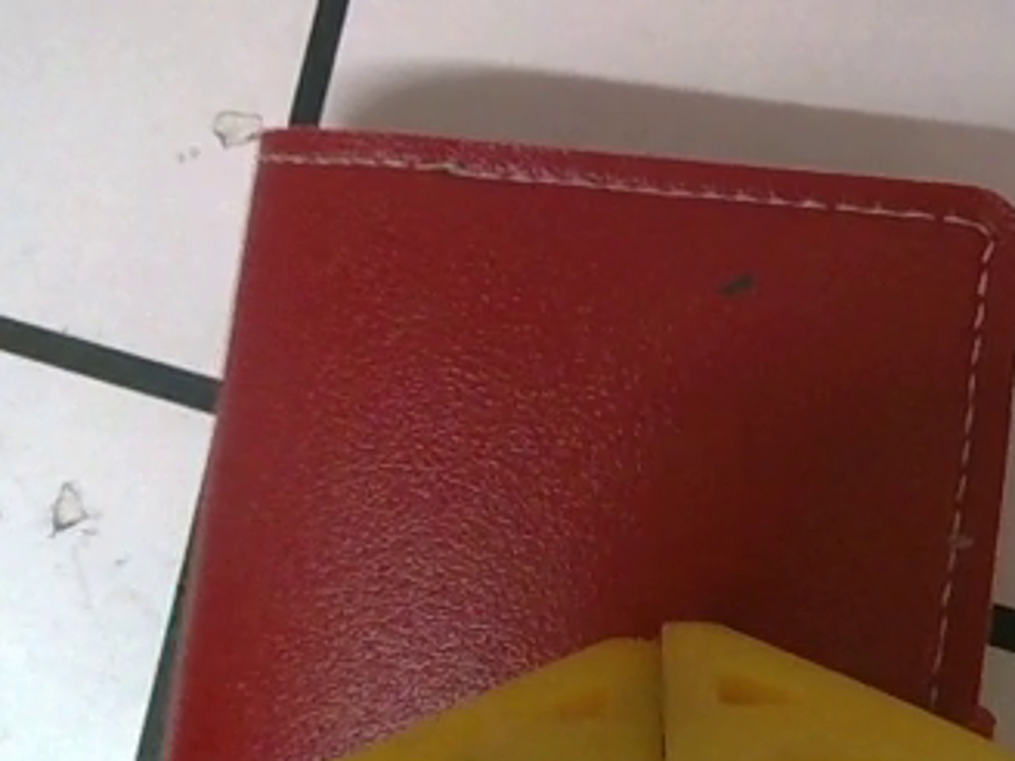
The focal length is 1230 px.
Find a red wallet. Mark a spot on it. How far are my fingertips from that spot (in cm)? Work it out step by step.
Where the fingertips would meet: at (660, 702), depth: about 9.3 cm
Red wallet: at (561, 400), depth: about 10.9 cm
Forward = object depth - fingertip depth = 10.9 - 9.3 = 1.6 cm
Right of the fingertips: about -0.8 cm
Down from the fingertips: about -2.1 cm
Straight-line distance = sqrt(forward^2 + right^2 + down^2) = sqrt(1.6^2 + (-0.8)^2 + (-2.1)^2) = 2.8 cm
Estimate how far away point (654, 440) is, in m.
0.107
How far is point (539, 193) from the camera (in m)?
0.112
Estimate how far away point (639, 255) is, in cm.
10.9
